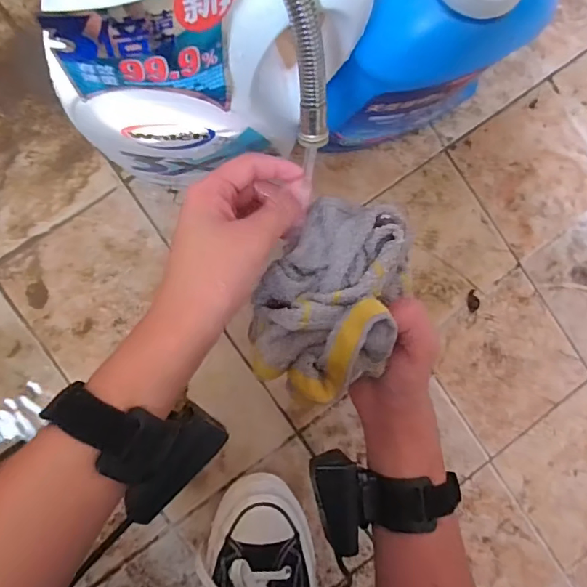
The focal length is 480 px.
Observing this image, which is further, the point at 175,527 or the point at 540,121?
the point at 540,121

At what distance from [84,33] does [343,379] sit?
233 millimetres

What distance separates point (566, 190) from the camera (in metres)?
0.543

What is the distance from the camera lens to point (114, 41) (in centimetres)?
19.0

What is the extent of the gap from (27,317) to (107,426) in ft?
0.850

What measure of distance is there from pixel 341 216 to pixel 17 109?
33.4 centimetres

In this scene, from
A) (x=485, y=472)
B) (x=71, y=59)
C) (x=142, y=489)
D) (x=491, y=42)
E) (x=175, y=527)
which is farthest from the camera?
(x=485, y=472)

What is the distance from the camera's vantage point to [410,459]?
0.358 m

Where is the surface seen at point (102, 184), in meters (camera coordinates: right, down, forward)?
(-0.184, -0.106, 0.456)

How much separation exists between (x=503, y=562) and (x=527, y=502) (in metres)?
0.067

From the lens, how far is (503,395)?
53.2cm

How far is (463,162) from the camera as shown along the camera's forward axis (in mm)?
519

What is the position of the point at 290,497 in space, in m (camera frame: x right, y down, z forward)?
(-0.004, 0.188, 0.458)

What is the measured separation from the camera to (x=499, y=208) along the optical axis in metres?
0.527

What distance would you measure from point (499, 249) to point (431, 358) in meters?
0.253

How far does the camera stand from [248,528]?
17.53 inches

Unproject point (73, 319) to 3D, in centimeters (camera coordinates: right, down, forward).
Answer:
(-20.9, 2.4, 45.3)

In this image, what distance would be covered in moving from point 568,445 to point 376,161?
0.373 metres

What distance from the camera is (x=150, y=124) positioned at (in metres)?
0.283

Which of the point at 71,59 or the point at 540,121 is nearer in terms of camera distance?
the point at 71,59

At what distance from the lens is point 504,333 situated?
53.2 cm

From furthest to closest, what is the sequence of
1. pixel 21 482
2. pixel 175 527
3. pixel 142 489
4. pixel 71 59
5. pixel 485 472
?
1. pixel 485 472
2. pixel 175 527
3. pixel 142 489
4. pixel 21 482
5. pixel 71 59
